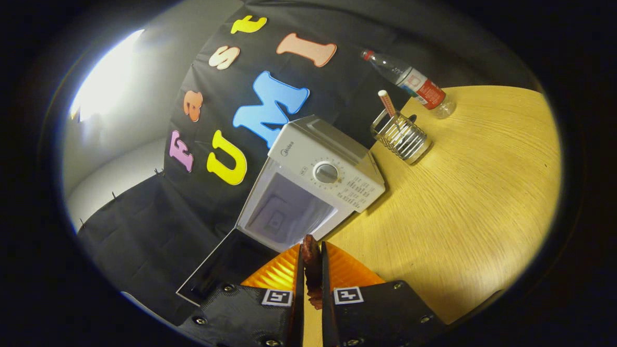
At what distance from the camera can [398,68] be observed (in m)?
0.22

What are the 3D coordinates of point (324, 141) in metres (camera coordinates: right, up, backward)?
(0.030, 0.068, -0.308)

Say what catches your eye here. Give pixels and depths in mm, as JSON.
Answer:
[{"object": "food", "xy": [311, 258], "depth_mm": 110}, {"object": "open microwave", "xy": [313, 185], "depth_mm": 323}]

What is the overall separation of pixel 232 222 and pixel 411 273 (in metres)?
1.17

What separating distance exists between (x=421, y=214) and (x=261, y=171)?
0.33 metres

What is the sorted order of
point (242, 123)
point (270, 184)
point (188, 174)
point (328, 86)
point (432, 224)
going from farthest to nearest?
point (188, 174) → point (242, 123) → point (328, 86) → point (270, 184) → point (432, 224)

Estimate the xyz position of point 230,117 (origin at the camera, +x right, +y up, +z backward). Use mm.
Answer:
(-413, 344, -799)

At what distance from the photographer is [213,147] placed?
0.91 metres

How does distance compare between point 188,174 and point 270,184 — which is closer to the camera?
point 270,184

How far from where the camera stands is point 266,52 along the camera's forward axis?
61.8 centimetres

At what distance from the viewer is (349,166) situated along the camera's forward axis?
29.5 cm

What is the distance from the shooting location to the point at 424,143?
0.26m

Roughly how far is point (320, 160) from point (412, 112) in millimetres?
367

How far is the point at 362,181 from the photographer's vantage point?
304 mm

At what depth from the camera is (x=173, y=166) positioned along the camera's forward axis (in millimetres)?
1089

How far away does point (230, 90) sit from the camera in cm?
74.1

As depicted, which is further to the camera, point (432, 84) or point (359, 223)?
point (359, 223)

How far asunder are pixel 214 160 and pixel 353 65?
0.95 meters
